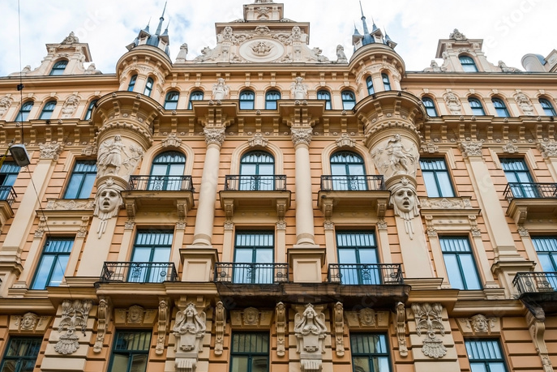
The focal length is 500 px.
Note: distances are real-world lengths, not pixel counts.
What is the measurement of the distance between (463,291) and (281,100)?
11467 millimetres

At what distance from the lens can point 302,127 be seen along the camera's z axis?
23228 mm

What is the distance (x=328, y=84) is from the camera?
25969 mm

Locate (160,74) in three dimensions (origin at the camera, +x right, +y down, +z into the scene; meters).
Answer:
(-6.07, -5.69, 25.73)

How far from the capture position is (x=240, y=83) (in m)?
26.1

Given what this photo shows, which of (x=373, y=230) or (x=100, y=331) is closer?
(x=100, y=331)

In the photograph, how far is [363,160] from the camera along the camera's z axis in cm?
2273

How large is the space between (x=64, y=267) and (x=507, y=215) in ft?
57.9

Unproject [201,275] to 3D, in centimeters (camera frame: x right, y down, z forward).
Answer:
(-271, 313, 1755)

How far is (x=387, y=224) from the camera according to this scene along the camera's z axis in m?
19.9

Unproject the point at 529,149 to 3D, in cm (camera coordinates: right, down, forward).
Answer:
(1155, -168, 2337)

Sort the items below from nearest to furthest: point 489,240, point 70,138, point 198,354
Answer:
point 198,354, point 489,240, point 70,138

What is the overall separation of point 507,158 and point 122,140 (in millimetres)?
17519

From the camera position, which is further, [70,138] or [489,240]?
[70,138]

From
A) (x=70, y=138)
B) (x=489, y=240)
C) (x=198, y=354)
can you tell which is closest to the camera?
(x=198, y=354)

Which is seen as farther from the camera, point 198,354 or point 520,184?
point 520,184

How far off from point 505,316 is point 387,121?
945cm

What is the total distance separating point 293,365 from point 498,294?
7.80 metres

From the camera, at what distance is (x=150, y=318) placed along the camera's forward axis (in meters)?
17.0

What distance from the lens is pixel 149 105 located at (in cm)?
2317

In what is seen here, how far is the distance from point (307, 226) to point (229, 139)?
6.48 m

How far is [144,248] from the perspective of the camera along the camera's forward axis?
1951 cm

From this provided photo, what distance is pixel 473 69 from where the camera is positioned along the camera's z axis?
93.5 ft
